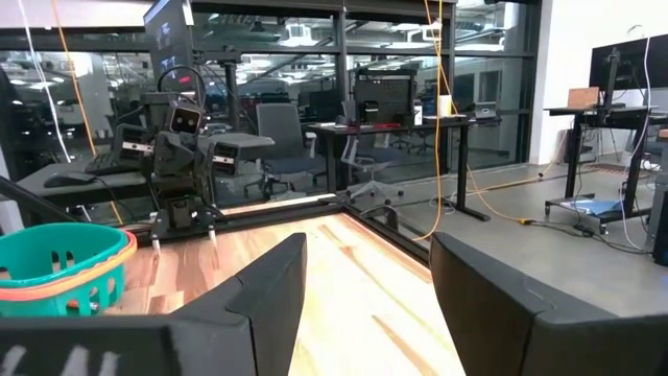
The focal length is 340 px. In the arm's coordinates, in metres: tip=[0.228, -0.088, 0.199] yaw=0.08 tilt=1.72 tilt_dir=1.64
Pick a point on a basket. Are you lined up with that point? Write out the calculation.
Basket: pixel (81, 294)
Where the gripper would land if lowered vertically: below the picture
Gap right in the picture ≈ -0.322 m
Gap up in the picture ≈ 0.263 m
Picture right, in the arm's axes = (cos(yaw), sin(yaw)) = (cos(0.08), sin(0.08)) = (0.997, 0.080)
Picture up, in the arm's axes = (-sin(yaw), cos(yaw)) = (-0.080, 0.997)
Move = gap right × picture right + gap up × picture up = -0.322 × (0.997, 0.080) + 0.263 × (-0.080, 0.997) = (-0.342, 0.236) m
Target = tip + move = (0.228, -0.088) + (-0.342, 0.236) = (-0.114, 0.148) m
Distance to move = √((-0.342)² + 0.236²) = 0.416 m
Lined up (within 0.02 m)? 0.416 ≥ 0.02, so no
